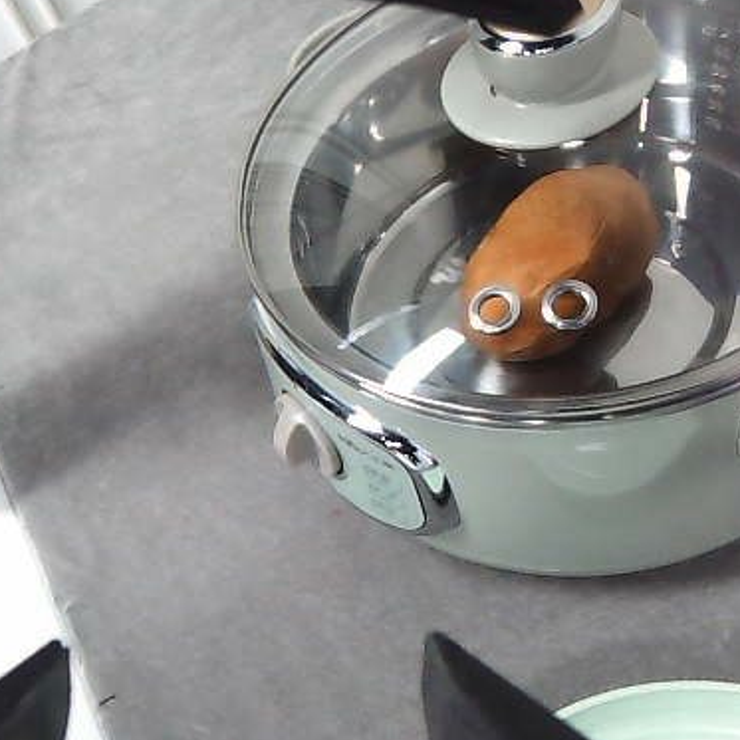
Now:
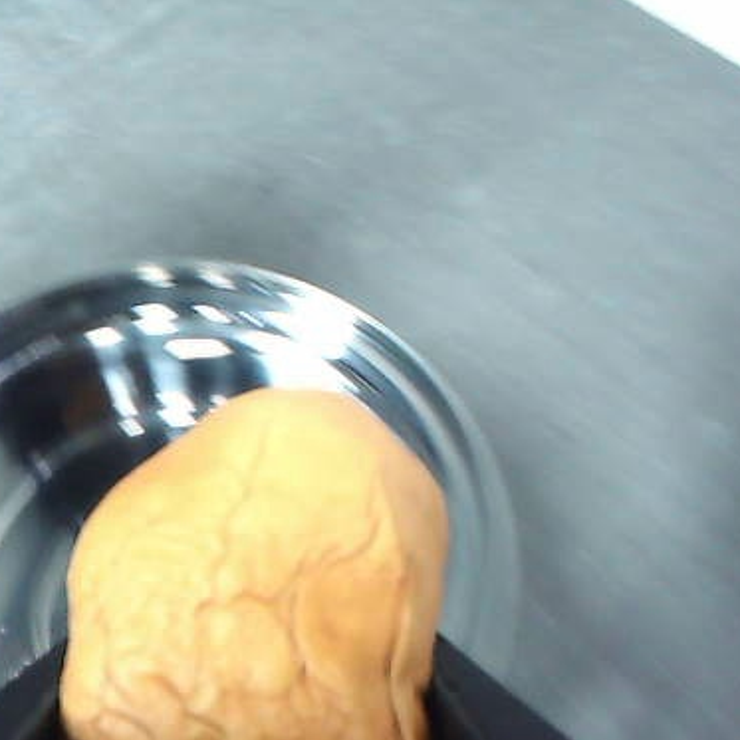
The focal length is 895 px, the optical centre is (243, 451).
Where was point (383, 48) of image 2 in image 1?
out of view
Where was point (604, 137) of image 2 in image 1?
out of view
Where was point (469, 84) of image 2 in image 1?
out of view
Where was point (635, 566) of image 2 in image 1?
out of view
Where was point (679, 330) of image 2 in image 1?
out of view
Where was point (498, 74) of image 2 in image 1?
out of view
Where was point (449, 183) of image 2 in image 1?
out of view
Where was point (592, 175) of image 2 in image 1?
out of view
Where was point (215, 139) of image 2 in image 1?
out of view
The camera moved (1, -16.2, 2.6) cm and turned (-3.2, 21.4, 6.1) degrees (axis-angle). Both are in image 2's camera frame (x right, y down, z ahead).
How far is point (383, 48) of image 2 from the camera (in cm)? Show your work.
Same point in image 1: out of view, so can't triangulate
Depth: about 60.1 cm
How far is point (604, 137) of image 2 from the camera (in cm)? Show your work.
Same point in image 1: out of view, so can't triangulate
Depth: about 55.9 cm
